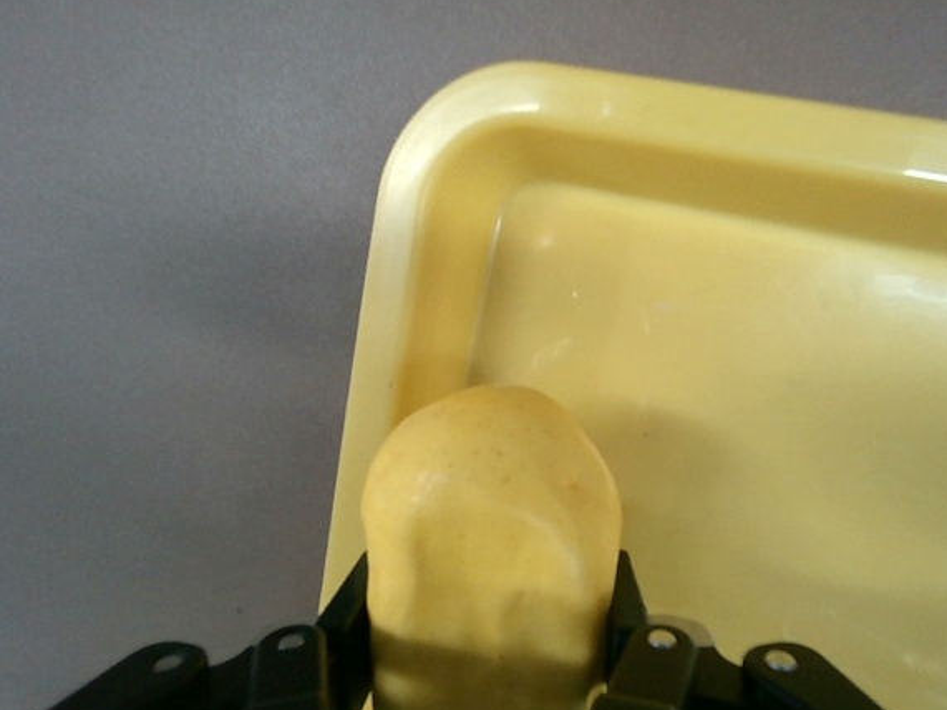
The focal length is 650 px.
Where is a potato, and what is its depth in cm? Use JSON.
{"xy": [491, 518], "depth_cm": 12.8}
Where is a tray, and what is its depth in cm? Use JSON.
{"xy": [790, 304], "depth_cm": 17.3}
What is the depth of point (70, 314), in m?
0.24
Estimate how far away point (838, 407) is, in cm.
17.3
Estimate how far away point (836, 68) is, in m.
0.16
